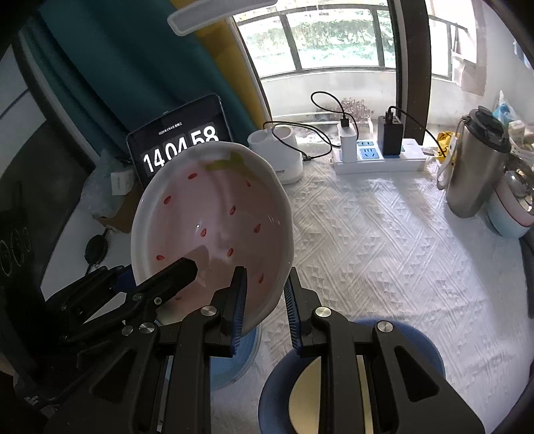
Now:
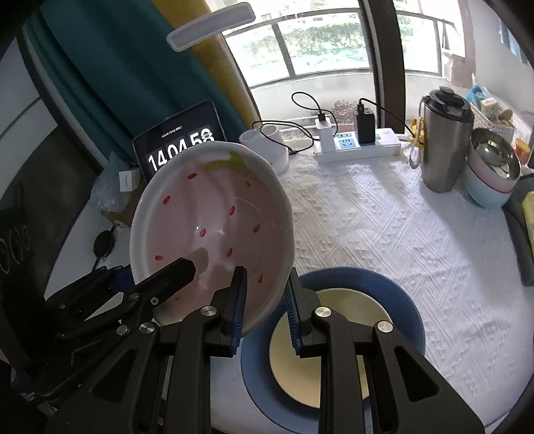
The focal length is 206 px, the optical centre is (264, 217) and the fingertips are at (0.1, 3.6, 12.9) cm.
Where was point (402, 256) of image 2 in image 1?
[424, 290]
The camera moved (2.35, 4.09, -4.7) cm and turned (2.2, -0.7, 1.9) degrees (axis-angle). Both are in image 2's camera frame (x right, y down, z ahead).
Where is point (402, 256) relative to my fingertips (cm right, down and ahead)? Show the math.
Match in image 1: (424, 290)
Lens distortion: too large to triangulate
Estimated depth ~ 23.6 cm
Right of the camera ~ 19.2 cm
Down from the camera ~ 5.4 cm
Offset = (right, down, depth) - fingertips = (19.2, 5.4, 23.6) - (0.1, 3.6, 12.9) = (19.1, 1.8, 10.7) cm
Would the fingertips close on that exact spot? no
